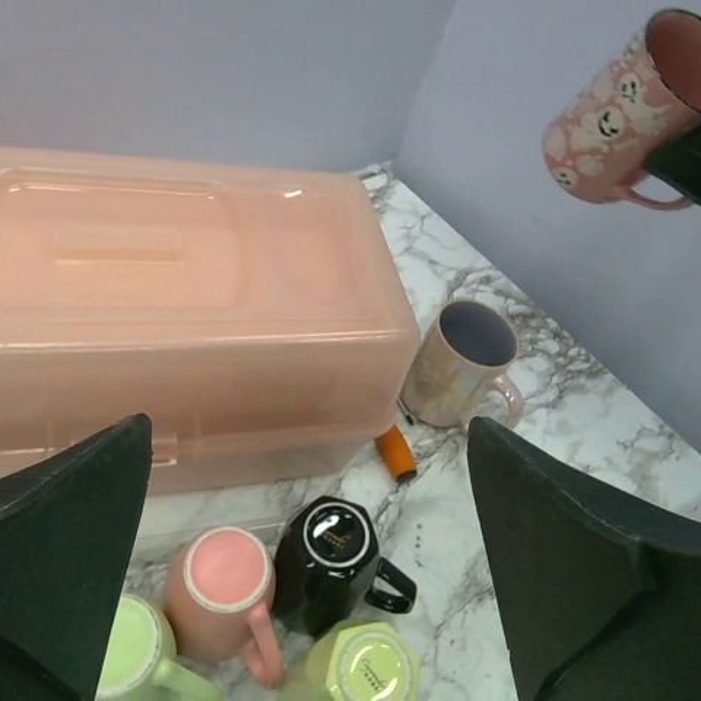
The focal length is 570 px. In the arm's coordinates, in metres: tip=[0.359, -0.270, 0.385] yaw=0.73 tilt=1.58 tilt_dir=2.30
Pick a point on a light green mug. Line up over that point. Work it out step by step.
Light green mug: pixel (140, 668)
Going straight down, the gripper lands at: (235, 614)
Offset right in the image ≈ -0.043 m
Offset up in the image ≈ -0.006 m
Image right, in the arm's axes = (cos(yaw), sin(yaw)) = (cos(0.73), sin(0.73)) = (0.745, 0.667)
Image up, in the arm's axes = (-sin(yaw), cos(yaw)) = (-0.667, 0.745)
Move = offset right * image right + offset up * image up = -0.043 * (0.745, 0.667) + (-0.006) * (-0.667, 0.745) = (-0.028, -0.033) m
Goal = tip + move = (0.359, -0.270) + (-0.028, -0.033) = (0.331, -0.303) m
Distance to move = sqrt((-0.028)^2 + (-0.033)^2) = 0.043 m
Lined up before the move (within 0.02 m)? 0.043 >= 0.02, so no
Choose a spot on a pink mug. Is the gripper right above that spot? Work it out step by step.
Pink mug: pixel (678, 69)
Going straight down, the gripper lands at: (235, 614)
Offset right in the image ≈ 0.257 m
Offset up in the image ≈ 0.336 m
Image right, in the arm's axes = (cos(yaw), sin(yaw)) = (cos(0.73), sin(0.73)) = (0.745, 0.667)
Image up, in the arm's axes = (-sin(yaw), cos(yaw)) = (-0.667, 0.745)
Move = offset right * image right + offset up * image up = 0.257 * (0.745, 0.667) + 0.336 * (-0.667, 0.745) = (-0.033, 0.422) m
Goal = tip + move = (0.359, -0.270) + (-0.033, 0.422) = (0.326, 0.152) m
Distance to move = sqrt((-0.033)^2 + 0.422^2) = 0.423 m
Lined up (within 0.02 m)? 0.423 >= 0.02, so no
